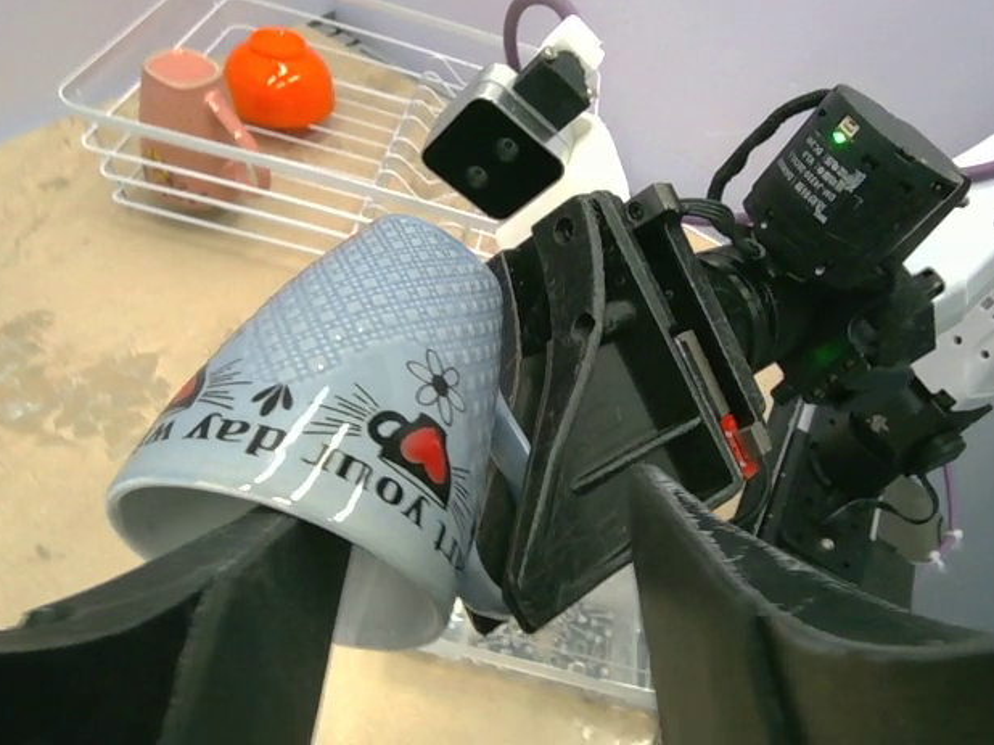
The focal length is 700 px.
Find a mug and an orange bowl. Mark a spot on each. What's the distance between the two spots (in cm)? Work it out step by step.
Mug: at (324, 427), depth ≈ 12.1 cm
Orange bowl: at (277, 69), depth ≈ 64.8 cm
Gap across the image ≈ 34.7 cm
Depth gap = 64.8 − 12.1 = 52.7 cm
Total distance = √(gap across the image² + depth gap²) = √(34.7² + 52.7²) = 63.1 cm
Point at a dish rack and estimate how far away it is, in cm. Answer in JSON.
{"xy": [353, 177], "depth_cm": 68.6}
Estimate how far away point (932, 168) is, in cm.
22.7
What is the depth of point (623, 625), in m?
0.455
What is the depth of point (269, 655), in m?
0.098
